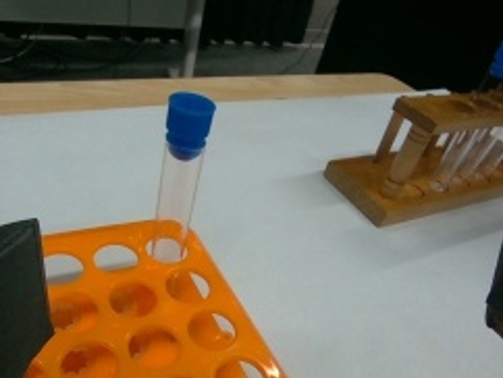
Q1. If the robot picked up the wooden rack located at 385,181, would it need to carry it left or right to reach the blue-capped test tube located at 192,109?
A1. left

Q2. Quick one: is the wooden rack located at 385,181 farther from the lens than the blue-capped test tube, or closer?
A2. farther

Q3. Based on the image, is the blue-capped test tube less than 3 cm across?
A3. yes

